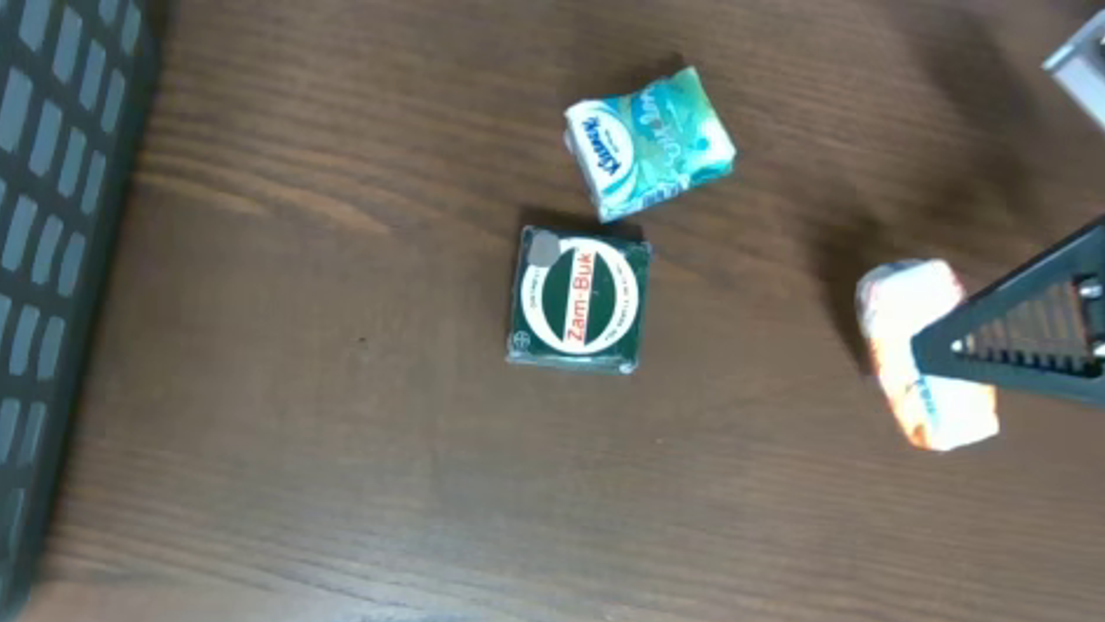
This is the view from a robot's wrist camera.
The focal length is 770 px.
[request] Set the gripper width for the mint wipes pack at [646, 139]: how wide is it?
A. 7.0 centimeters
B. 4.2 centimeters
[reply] A
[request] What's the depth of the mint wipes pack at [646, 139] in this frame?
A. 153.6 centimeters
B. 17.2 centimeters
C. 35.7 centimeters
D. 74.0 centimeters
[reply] C
